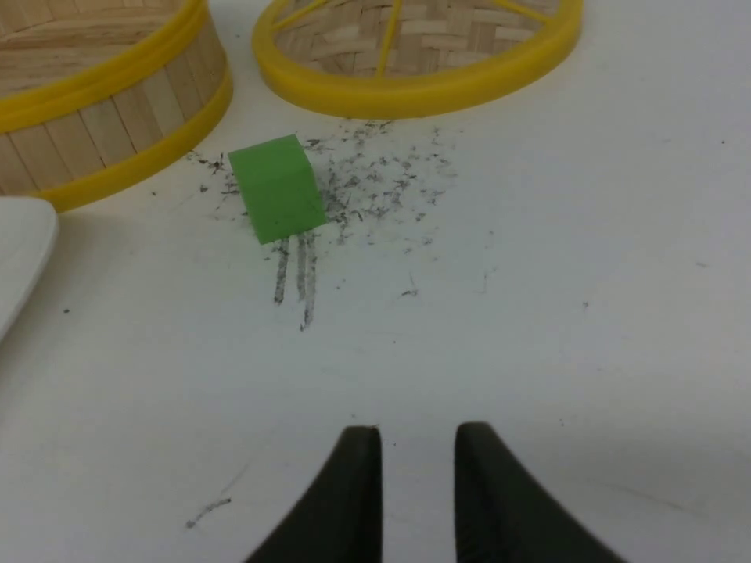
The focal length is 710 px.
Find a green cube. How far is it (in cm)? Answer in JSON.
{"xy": [278, 188], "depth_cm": 33.6}
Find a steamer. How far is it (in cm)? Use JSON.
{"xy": [35, 95], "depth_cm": 35.3}
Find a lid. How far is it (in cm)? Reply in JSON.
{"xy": [418, 48], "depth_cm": 42.9}
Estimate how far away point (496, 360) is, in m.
0.281
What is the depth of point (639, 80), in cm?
41.8
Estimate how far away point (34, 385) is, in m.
0.303
